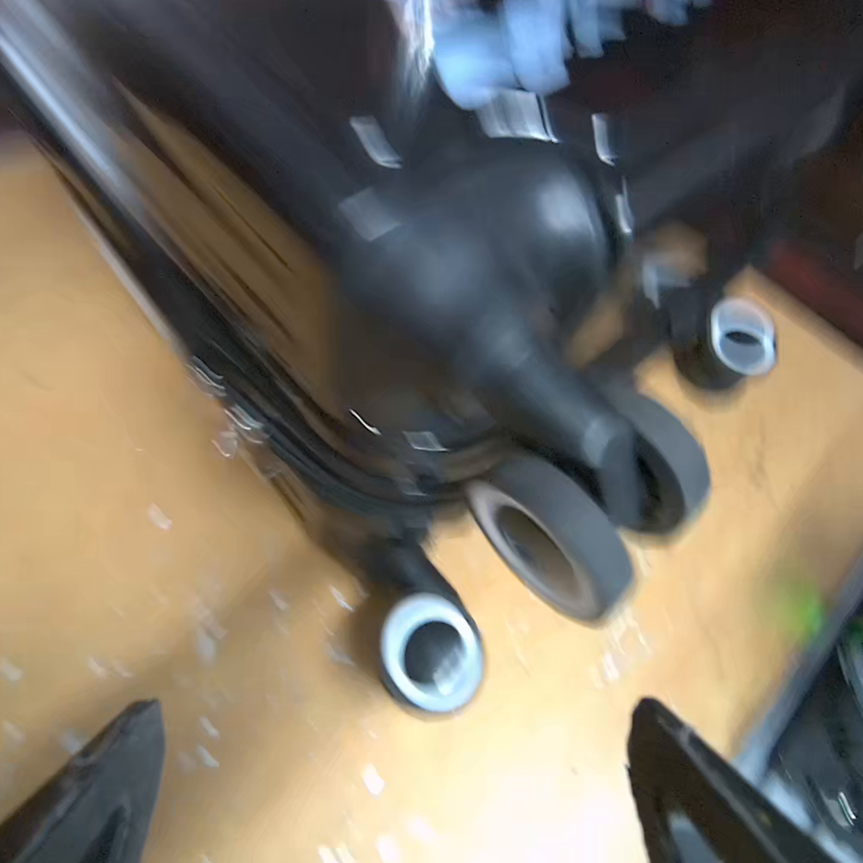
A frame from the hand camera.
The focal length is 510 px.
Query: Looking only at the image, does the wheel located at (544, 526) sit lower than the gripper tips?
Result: No.
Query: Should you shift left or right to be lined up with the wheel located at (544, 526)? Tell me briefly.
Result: That's right.
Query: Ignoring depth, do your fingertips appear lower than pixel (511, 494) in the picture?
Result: Yes.
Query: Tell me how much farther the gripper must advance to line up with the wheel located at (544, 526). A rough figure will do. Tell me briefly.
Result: Looks like 0.05 metres.
